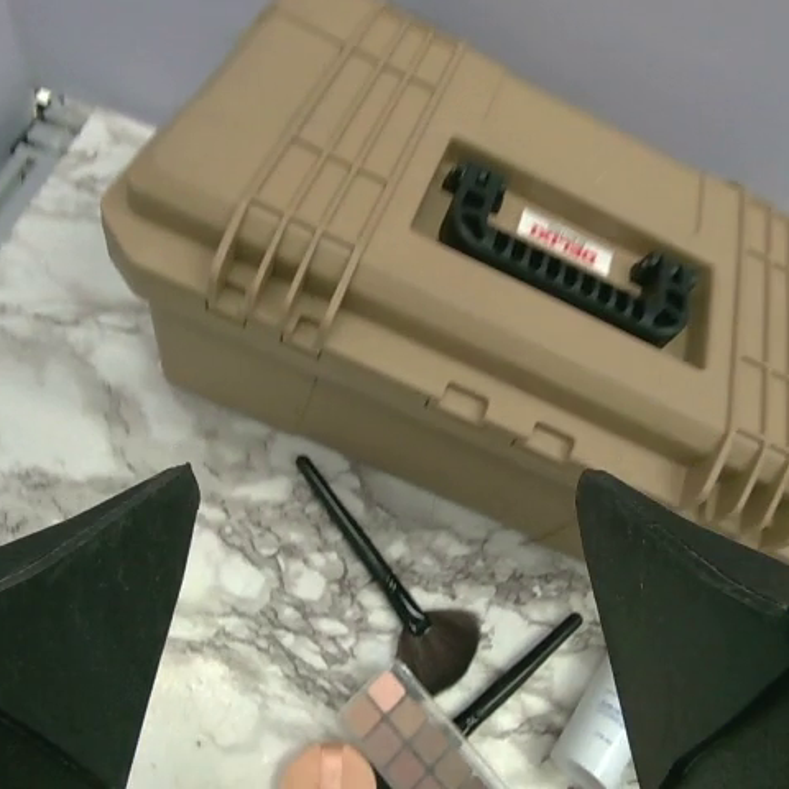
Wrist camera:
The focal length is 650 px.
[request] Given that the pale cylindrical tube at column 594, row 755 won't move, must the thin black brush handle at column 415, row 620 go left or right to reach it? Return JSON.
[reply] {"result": "right"}
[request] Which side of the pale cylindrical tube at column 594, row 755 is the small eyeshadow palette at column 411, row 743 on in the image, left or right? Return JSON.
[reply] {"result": "left"}
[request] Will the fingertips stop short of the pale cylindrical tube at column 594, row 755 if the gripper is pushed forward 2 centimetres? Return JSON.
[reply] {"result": false}
